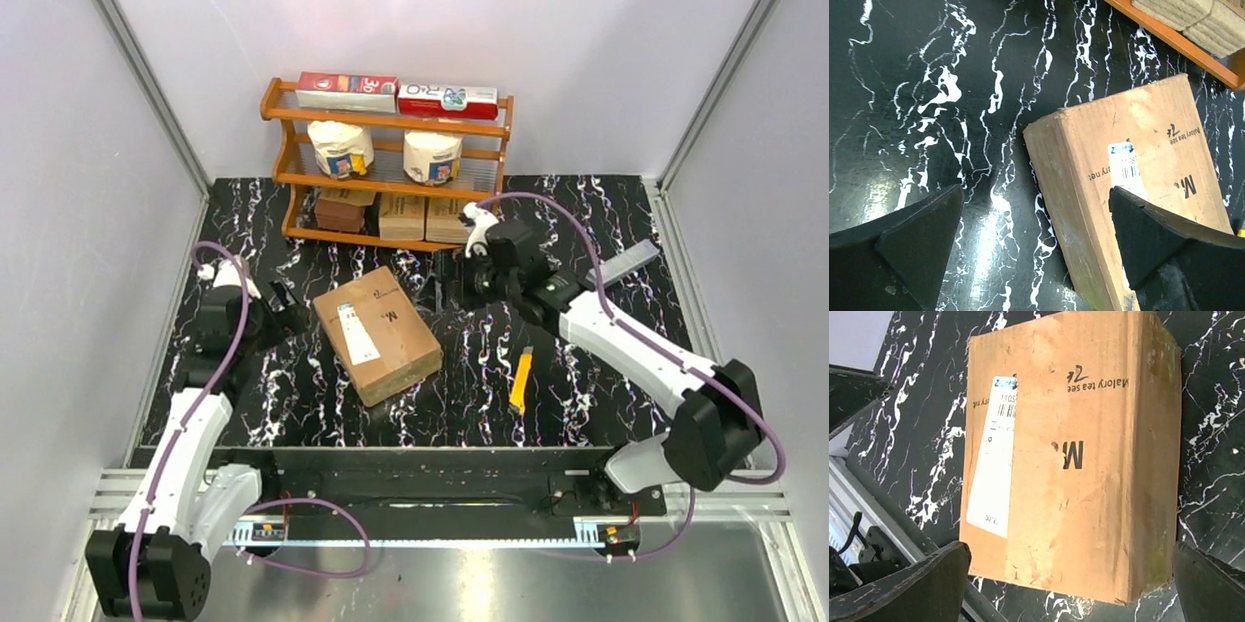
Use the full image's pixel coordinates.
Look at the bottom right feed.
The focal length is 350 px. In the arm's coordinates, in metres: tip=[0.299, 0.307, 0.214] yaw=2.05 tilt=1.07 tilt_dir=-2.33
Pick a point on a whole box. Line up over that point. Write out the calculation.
Whole box: pixel (1072, 448)
Spot straight below the gripper: (1187, 547)
Gap right in the image: about -0.054 m
Gap up in the image: about 0.074 m
Image right, in the arm's axes = (cos(yaw), sin(yaw)) = (cos(2.05), sin(2.05)) = (-0.461, 0.887)
Image up, in the arm's axes = (-sin(yaw), cos(yaw)) = (-0.887, -0.461)
Move = gap right * image right + gap up * image up = -0.054 * (-0.461, 0.887) + 0.074 * (-0.887, -0.461) = (-0.041, -0.082) m
New position = tip + move = (0.299, 0.307) + (-0.041, -0.082) = (0.258, 0.225) m
Distance to move = sqrt((-0.041)^2 + (-0.082)^2) = 0.092 m
Lined up to begin with (within 0.02 m)? 0.092 >= 0.02, so no
